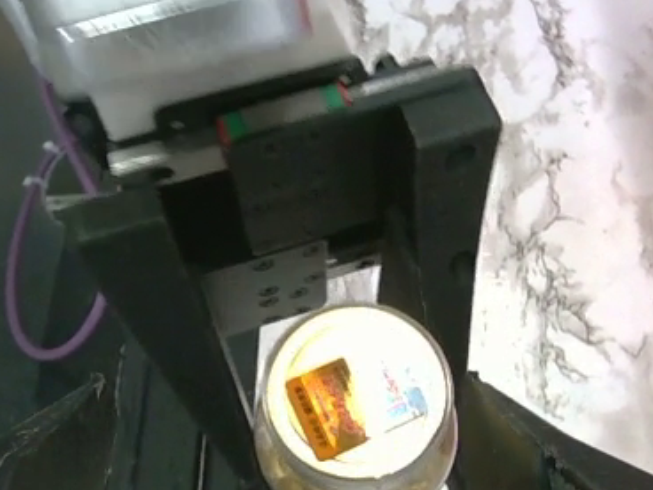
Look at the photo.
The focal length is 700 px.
Prompt: How far does the small jar seen at (354, 428) sit to either side of the jaws?
Response: Right: 0.014 m.

